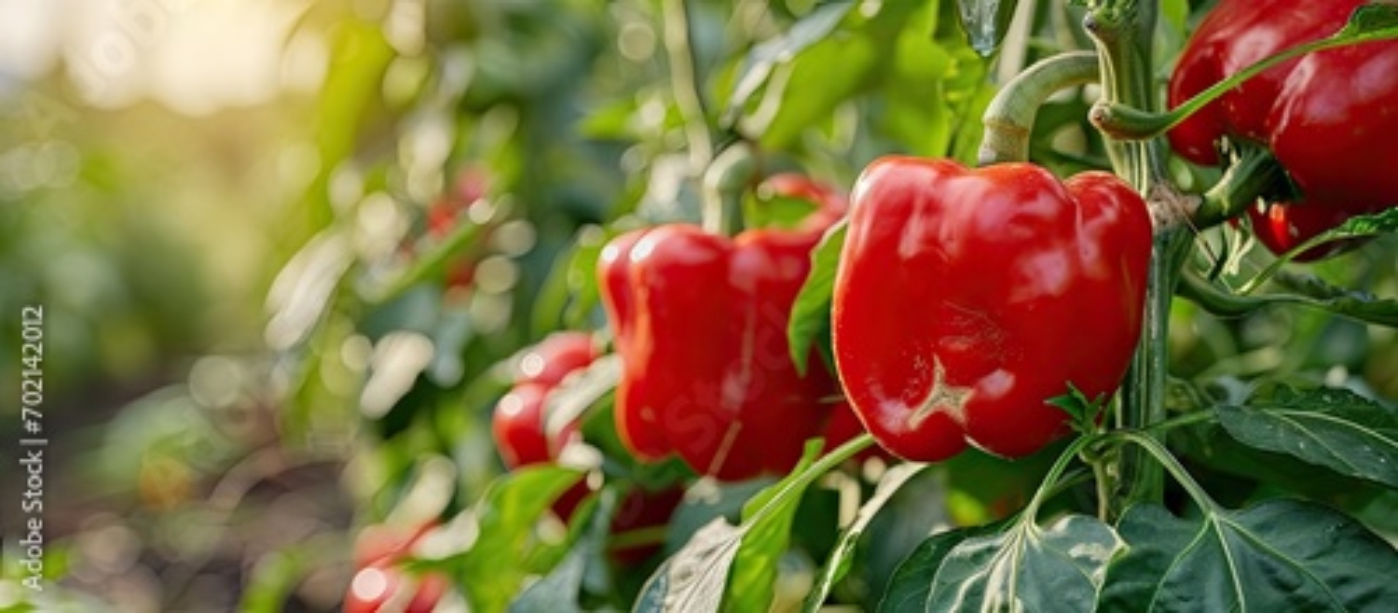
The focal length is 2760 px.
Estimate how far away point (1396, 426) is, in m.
0.709
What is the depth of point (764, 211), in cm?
98.5
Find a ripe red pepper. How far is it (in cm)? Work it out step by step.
Position in the image: (985, 300)
Edge pixels: (842, 379), (1147, 214)
Size in pixels = sqrt((1147 - 842)^2 + (379 - 214)^2) = 347 px
True size: about 9.1 cm
Depth = focal length * true size / size in pixels = 2760 * 9.1 / 347 = 72.4 cm
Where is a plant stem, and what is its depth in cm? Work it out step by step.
Position in the image: (1027, 104)
Edge pixels: (979, 160), (1083, 51)
Size in pixels = sqrt((1083 - 979)^2 + (160 - 51)^2) = 151 px
True size: about 4.0 cm
Depth = focal length * true size / size in pixels = 2760 * 4.0 / 151 = 73.1 cm
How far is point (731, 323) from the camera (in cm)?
90.9
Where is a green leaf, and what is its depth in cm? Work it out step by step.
Position in the image: (815, 298)
Edge pixels: (798, 370), (840, 222)
Size in pixels = sqrt((840 - 798)^2 + (370 - 222)^2) = 154 px
True size: about 4.6 cm
Depth = focal length * true size / size in pixels = 2760 * 4.6 / 154 = 82.4 cm
